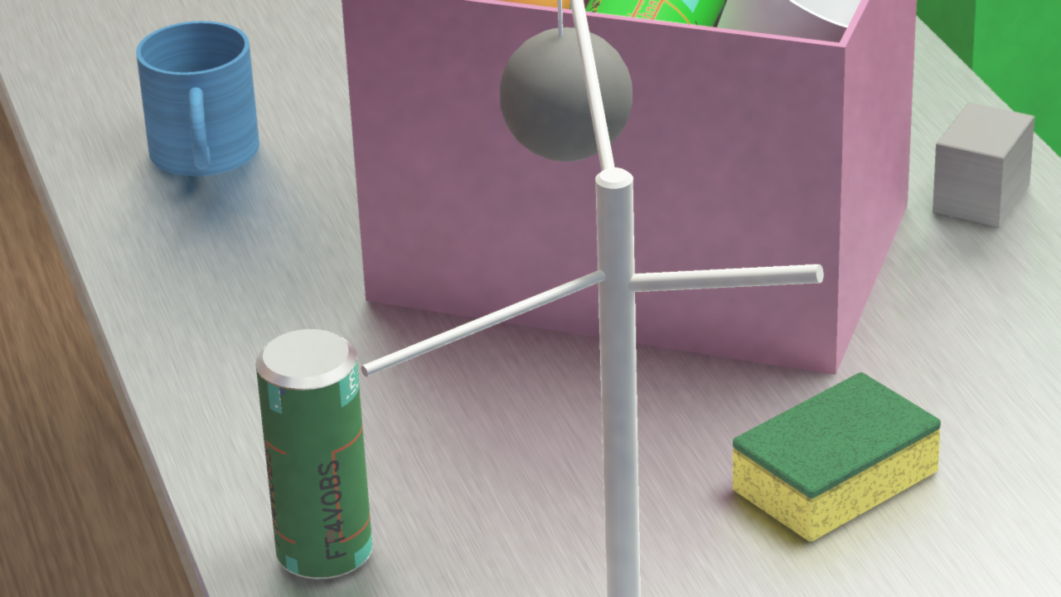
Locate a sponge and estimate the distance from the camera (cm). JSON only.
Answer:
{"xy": [835, 455], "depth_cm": 155.9}

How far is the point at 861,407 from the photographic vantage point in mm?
1596

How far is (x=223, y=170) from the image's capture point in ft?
6.262

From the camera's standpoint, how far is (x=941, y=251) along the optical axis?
5.891ft

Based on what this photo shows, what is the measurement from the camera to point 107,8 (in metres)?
2.117

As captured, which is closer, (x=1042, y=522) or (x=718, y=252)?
(x=1042, y=522)

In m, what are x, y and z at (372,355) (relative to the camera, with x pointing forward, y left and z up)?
(1.721, 0.096, -0.034)

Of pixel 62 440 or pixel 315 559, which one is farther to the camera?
pixel 62 440

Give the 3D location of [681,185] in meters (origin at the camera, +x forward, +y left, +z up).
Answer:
(1.650, -0.088, 0.066)

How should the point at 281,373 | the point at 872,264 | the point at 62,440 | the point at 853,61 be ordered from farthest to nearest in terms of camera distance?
the point at 62,440 > the point at 872,264 > the point at 853,61 > the point at 281,373

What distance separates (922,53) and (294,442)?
2.321 feet

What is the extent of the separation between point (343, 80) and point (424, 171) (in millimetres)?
324

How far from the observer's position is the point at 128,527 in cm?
263.6

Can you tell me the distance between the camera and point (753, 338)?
1.692 m

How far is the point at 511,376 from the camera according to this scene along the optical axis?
66.80 inches

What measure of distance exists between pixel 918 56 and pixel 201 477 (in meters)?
0.662

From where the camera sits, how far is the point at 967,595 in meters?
1.511

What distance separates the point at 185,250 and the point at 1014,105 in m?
1.446

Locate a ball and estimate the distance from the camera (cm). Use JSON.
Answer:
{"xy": [560, 95], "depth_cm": 138.7}
